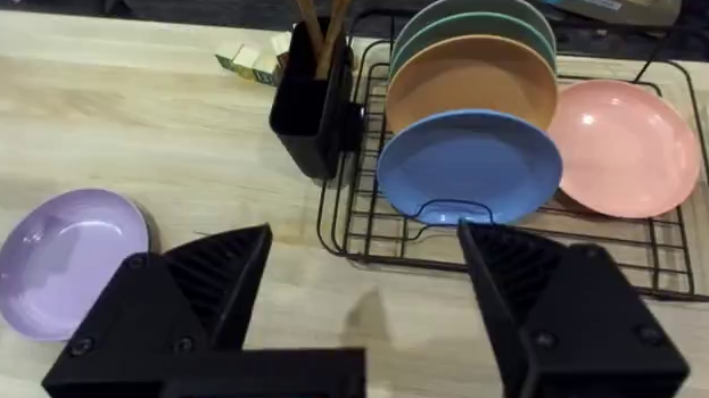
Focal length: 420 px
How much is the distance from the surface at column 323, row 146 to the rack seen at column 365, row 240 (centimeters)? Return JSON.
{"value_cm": 13.2}

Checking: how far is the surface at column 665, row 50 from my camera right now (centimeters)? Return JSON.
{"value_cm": 158.3}

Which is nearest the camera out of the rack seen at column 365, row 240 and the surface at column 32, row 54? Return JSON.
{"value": "rack seen at column 365, row 240"}

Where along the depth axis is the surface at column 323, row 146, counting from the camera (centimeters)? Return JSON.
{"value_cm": 41.1}

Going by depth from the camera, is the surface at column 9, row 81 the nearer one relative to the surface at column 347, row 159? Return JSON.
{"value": false}

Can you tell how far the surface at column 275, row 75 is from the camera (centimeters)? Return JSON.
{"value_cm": 55.8}

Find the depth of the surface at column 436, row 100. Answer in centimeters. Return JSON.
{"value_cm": 45.5}

